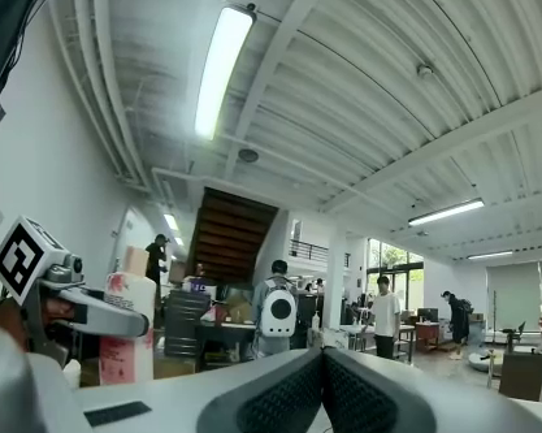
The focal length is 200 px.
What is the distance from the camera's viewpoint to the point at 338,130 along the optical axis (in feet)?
6.319

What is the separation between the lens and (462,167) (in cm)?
165.8

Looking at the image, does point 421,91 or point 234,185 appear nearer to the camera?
point 421,91

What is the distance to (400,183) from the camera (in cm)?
234.5

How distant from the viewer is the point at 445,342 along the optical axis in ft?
10.823

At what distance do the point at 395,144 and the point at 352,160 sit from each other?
55.7 centimetres

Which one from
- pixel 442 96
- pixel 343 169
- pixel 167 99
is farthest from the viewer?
pixel 343 169

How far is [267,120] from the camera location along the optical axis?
2.048 m

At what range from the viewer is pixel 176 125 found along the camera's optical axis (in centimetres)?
223.8

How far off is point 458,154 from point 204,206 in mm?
3789

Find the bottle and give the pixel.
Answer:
[128, 362]

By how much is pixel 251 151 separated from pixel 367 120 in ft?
3.840

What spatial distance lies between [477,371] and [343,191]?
13.727 ft

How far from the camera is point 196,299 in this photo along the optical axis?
2559 mm

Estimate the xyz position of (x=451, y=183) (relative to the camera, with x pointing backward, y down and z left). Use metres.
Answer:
(-1.963, -0.543, -2.397)

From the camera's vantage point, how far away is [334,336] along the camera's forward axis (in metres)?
2.337

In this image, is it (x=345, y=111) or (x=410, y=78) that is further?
(x=345, y=111)

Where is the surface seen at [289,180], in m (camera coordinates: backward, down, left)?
(-2.942, -0.543, -0.258)
